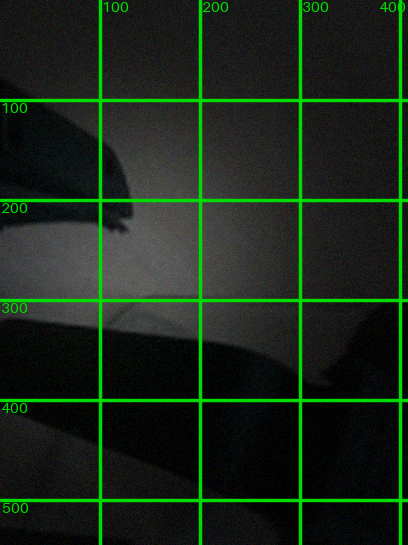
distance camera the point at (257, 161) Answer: 20.8 cm
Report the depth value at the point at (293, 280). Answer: 22.0 cm
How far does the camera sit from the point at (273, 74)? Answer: 21.2 cm
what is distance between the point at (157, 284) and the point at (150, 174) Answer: 2.7 cm
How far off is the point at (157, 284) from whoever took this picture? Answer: 18.1 cm
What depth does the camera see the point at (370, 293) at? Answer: 25.0 cm
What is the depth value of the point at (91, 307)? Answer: 16.6 cm
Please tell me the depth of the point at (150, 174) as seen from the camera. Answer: 17.9 cm
